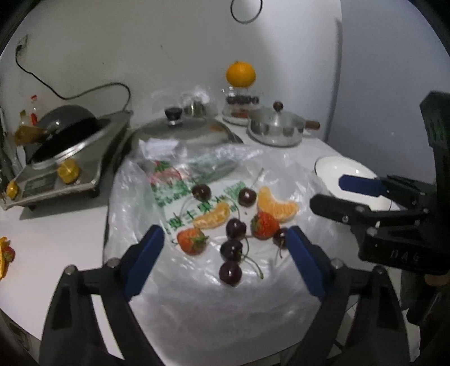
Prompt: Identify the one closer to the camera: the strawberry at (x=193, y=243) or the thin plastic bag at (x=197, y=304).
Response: The thin plastic bag.

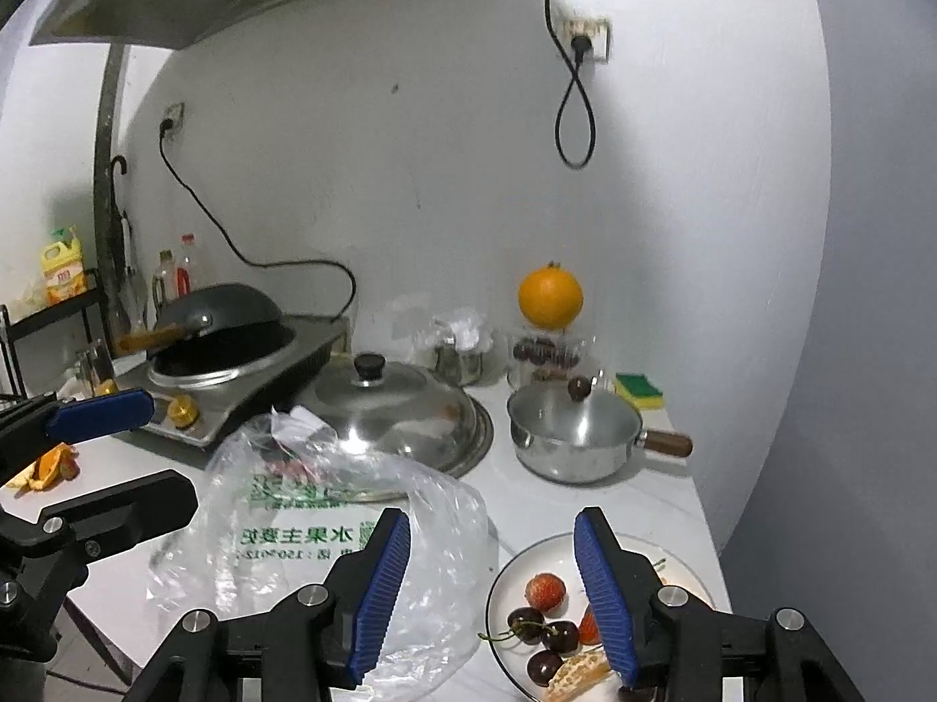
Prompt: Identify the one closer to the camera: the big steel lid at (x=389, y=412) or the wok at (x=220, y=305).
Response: The big steel lid.

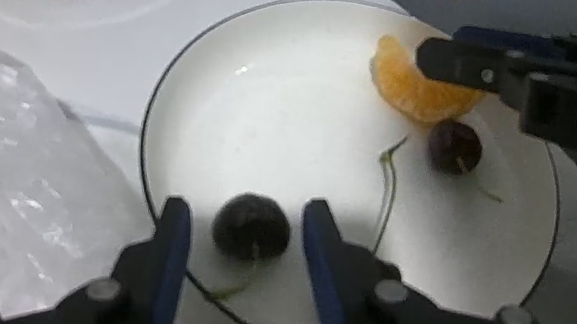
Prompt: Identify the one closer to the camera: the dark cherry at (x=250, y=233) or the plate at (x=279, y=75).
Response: The dark cherry.

